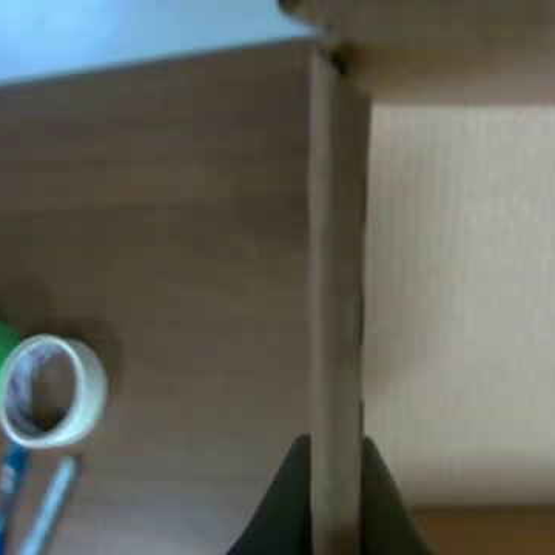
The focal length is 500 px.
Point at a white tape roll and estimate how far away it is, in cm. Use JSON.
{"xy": [43, 347], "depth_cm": 43.9}
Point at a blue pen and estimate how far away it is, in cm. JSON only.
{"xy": [17, 460], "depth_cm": 43.3}
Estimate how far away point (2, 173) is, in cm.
52.7
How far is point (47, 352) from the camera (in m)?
0.448
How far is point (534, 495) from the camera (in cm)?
18.6
